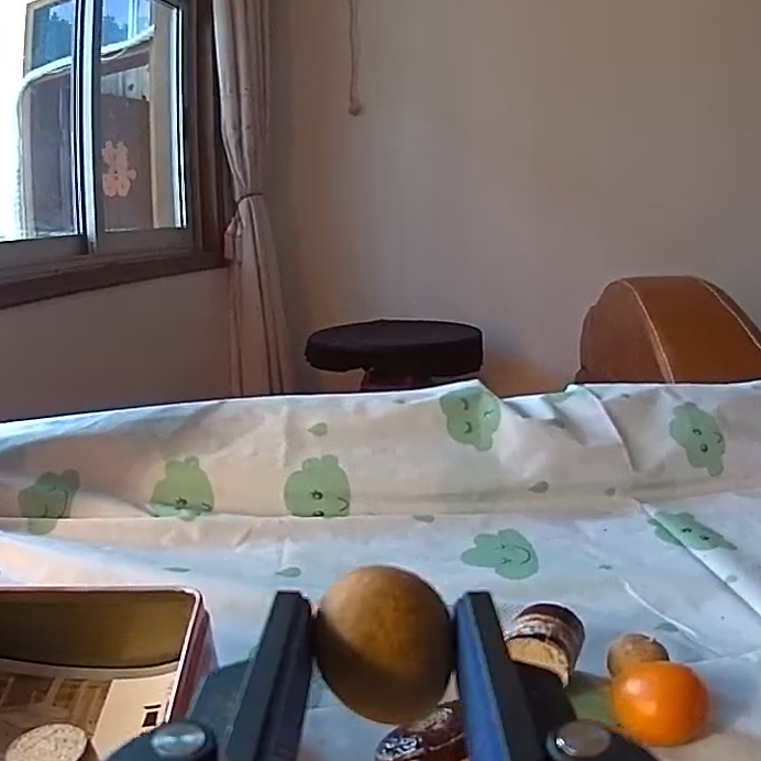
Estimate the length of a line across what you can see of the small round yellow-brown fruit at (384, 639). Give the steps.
Physical size ≈ 2.8 cm
Edges: (384, 566), (384, 723)
Apparent size = 723 − 566 = 157 px
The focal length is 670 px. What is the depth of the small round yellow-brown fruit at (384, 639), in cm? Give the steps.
Depth = focal length × physical size / apparent size = 670 × 2.8 / 157 = 11.9 cm
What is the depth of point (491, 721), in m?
0.083
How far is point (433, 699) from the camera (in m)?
0.111
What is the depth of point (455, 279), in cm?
253.7
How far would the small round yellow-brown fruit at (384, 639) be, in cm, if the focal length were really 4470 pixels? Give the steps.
Depth = focal length × physical size / apparent size = 4470 × 2.8 / 157 = 79.7 cm
